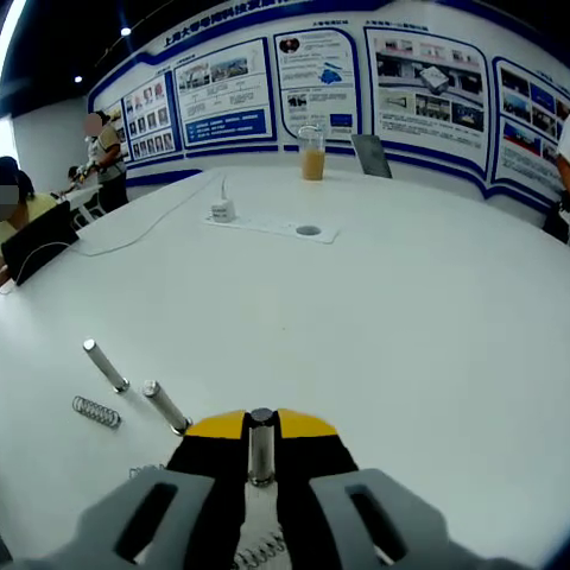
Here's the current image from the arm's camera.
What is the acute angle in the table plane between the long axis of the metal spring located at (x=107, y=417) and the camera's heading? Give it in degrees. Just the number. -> 84
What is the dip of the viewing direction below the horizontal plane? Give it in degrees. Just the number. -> 36
